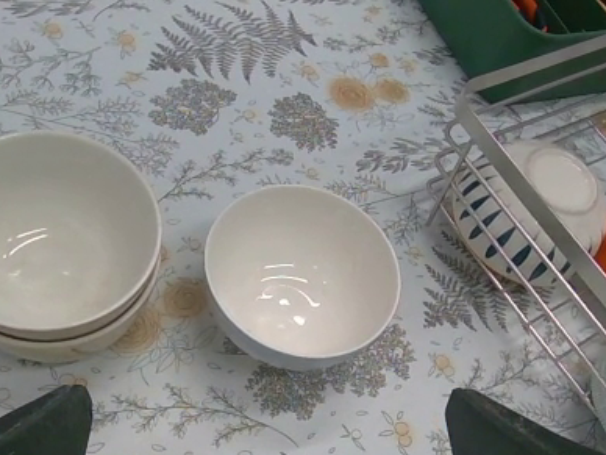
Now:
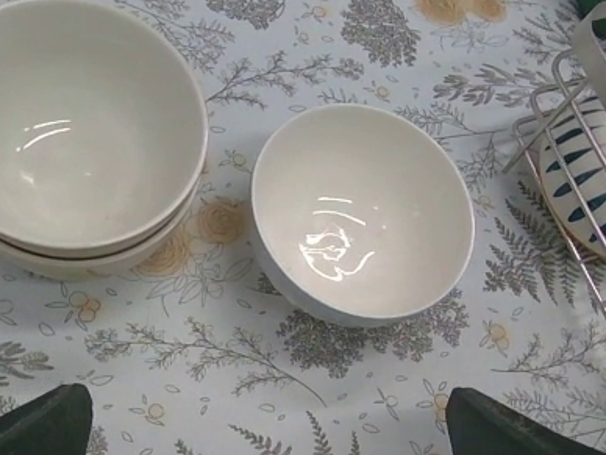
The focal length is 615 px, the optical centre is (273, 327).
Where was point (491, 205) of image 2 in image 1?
[420, 254]
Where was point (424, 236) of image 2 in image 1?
[360, 286]
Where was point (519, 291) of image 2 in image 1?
[456, 324]
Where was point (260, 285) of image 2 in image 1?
[225, 348]
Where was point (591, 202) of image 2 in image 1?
[499, 239]
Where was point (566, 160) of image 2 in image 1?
[472, 207]
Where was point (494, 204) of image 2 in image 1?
[423, 253]
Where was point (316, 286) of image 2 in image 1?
[273, 339]
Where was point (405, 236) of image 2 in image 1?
[345, 289]
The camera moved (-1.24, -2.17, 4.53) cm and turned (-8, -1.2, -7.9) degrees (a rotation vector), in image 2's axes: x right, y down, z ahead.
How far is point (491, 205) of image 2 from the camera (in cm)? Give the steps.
In image 1: (420, 254)
Lens distortion: small
Corrected for the turn = (420, 254) rotated by (8, 1.2, 7.9) degrees = (452, 187)
Disparity in x = 452 - 491 = -39 px
Pixels from centre = 452 - 273 = 179 px
Depth = (focal length × move right - pixels from centre × move ahead) / disparity = (615 × (-1.24) - 179 × 4.53) / (-39) = (-762.6 - 810.87) / (-39) = -1573.47 / (-39) = 40.3 cm
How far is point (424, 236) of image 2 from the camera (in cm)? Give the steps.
In image 1: (360, 286)
Lens distortion: small
Corrected for the turn = (360, 286) rotated by (8, 1.2, 7.9) degrees = (386, 212)
Disparity in x = 386 - 424 = -38 px
Pixels from centre = 386 - 273 = 113 px
Depth = (focal length × move right - pixels from centre × move ahead) / disparity = (615 × (-1.24) - 113 × 4.53) / (-38) = (-762.6 - 511.89) / (-38) = -1274.49 / (-38) = 33.5 cm
